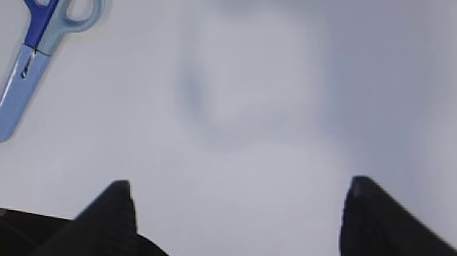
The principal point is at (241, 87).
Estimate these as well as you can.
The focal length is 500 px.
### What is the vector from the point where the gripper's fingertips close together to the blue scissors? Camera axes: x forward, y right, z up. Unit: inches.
(7.5, -4.6, 2.5)

